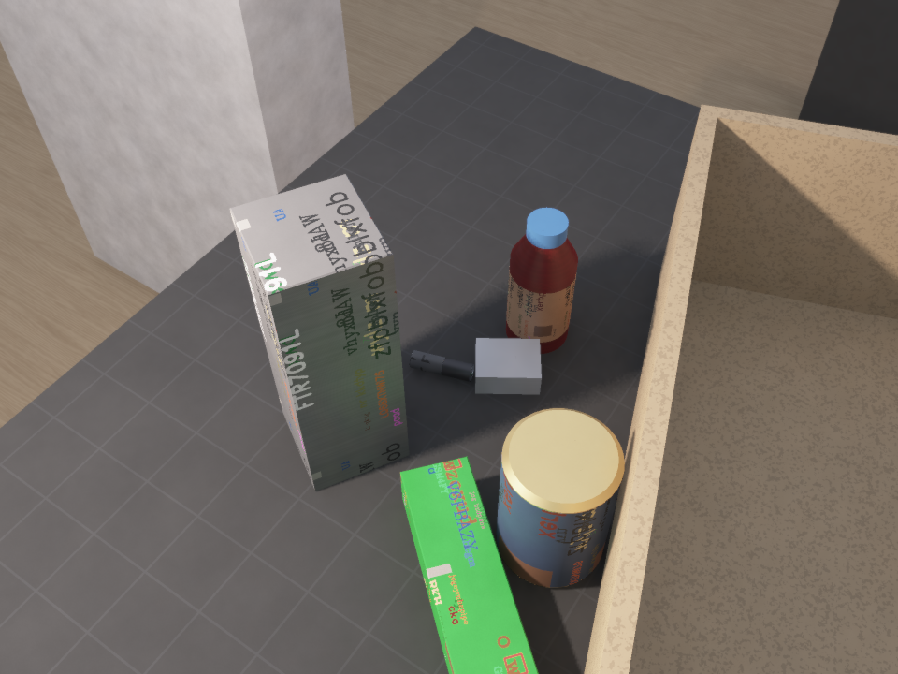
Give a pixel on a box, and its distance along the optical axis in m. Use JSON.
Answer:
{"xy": [328, 325], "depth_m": 0.529}

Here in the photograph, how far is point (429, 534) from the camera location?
0.589 metres

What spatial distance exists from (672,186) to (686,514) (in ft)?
1.158

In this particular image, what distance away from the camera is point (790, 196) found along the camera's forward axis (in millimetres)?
687

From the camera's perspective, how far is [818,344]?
732 millimetres

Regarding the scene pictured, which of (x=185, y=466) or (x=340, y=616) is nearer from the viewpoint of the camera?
(x=340, y=616)

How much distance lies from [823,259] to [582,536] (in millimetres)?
335

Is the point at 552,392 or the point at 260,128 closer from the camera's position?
the point at 552,392

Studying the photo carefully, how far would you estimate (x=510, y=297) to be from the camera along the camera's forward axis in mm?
705

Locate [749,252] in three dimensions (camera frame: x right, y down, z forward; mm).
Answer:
(246, -69, 739)

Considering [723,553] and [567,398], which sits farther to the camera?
[567,398]

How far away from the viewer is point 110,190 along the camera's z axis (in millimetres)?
1781

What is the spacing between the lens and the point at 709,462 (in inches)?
26.08

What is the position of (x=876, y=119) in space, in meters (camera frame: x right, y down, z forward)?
(1.058, -0.539, 2.236)

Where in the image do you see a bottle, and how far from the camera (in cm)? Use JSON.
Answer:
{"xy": [542, 281], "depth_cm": 66.7}

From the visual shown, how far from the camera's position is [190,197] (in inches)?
63.45

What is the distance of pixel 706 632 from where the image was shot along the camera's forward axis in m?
0.582

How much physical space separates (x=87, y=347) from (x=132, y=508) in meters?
1.360

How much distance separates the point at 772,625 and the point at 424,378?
30.6 centimetres
